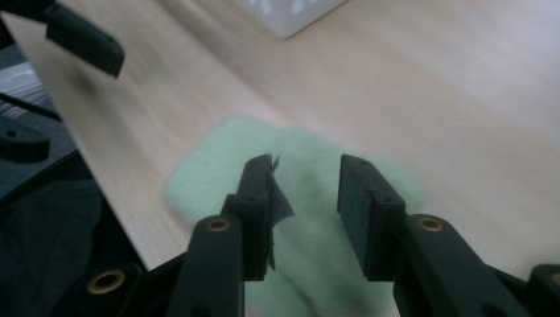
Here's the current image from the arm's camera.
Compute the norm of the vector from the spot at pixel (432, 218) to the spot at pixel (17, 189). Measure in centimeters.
47.5
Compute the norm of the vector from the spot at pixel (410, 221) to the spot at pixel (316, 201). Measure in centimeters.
7.3
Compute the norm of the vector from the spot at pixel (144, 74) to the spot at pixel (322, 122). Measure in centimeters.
12.6
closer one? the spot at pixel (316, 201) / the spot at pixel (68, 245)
spot at pixel (316, 201)
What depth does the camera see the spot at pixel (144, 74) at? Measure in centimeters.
19.5
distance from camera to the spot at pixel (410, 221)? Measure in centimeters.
7.0
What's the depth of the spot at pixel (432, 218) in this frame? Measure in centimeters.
7.1
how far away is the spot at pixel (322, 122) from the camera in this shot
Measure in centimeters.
16.2
